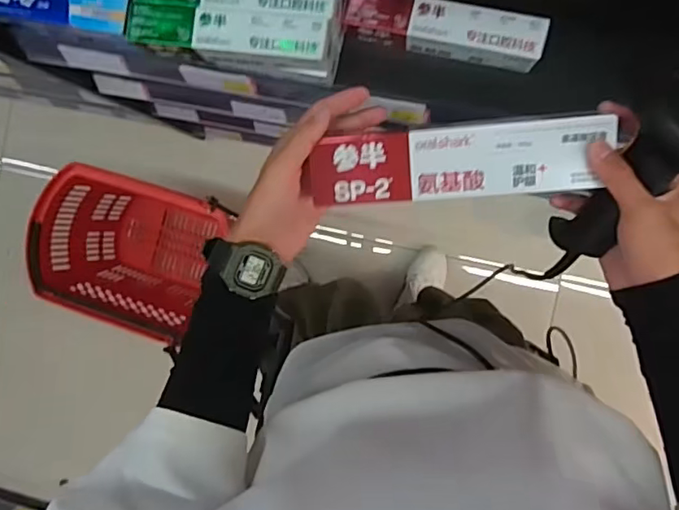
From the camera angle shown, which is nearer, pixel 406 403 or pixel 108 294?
pixel 406 403

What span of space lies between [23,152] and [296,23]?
128.4 centimetres

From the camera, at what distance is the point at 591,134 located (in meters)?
0.410

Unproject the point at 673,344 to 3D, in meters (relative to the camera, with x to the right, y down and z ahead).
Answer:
(0.242, 0.064, 0.417)

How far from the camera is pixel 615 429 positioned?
0.421 metres

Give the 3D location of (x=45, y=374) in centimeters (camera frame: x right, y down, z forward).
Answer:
(-89.1, 36.1, 164.6)

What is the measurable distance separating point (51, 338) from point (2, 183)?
1.581 ft

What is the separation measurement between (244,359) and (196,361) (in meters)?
0.039

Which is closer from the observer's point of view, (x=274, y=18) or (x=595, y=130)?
(x=595, y=130)

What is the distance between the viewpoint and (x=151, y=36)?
595mm

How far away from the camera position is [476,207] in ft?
4.454

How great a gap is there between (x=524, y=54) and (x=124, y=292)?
1.007m

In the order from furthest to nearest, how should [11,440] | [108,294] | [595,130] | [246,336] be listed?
[11,440]
[108,294]
[246,336]
[595,130]

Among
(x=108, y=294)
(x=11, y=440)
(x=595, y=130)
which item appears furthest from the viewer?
(x=11, y=440)

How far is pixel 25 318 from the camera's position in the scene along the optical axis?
1.607m

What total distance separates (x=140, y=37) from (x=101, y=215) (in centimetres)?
86.1

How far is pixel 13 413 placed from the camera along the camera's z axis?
1.603m

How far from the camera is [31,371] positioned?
5.315 ft

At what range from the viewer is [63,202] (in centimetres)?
120.2

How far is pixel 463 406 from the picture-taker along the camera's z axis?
1.296 feet

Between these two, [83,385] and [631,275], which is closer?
[631,275]

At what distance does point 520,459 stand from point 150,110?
3.393ft

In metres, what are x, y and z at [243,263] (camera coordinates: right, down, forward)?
(-0.074, 0.007, 0.419)
